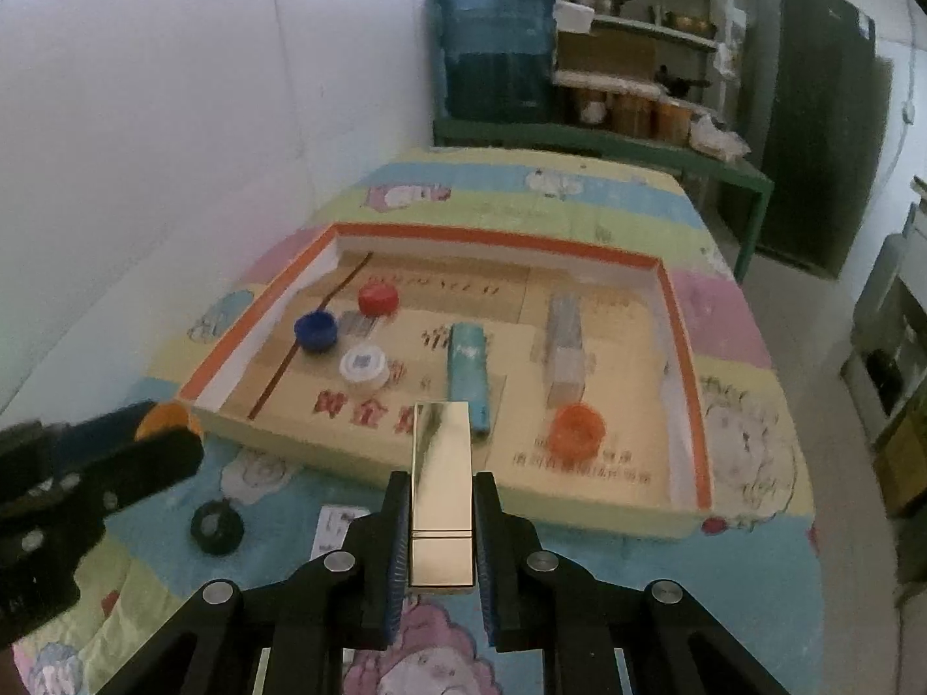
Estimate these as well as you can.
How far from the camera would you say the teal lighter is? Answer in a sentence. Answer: The camera depth at the teal lighter is 0.238 m.
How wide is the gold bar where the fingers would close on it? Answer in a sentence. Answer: The gold bar measures 0.017 m across.
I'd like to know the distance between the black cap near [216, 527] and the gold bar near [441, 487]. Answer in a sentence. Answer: In the real scene, the black cap and the gold bar are separated by 0.141 m, point to point.
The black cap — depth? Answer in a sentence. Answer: The camera sees the black cap at a depth of 0.175 m.
